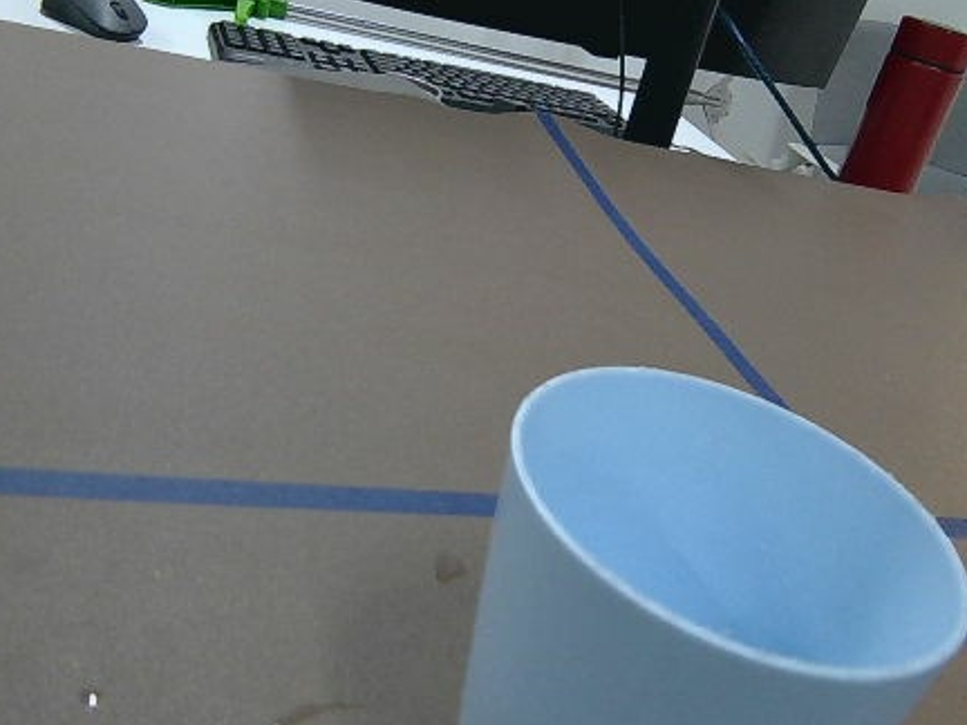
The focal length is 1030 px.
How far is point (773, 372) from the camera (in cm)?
42.6
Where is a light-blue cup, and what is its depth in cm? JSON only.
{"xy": [721, 603], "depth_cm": 20.7}
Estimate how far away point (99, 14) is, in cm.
93.0
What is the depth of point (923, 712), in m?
0.263
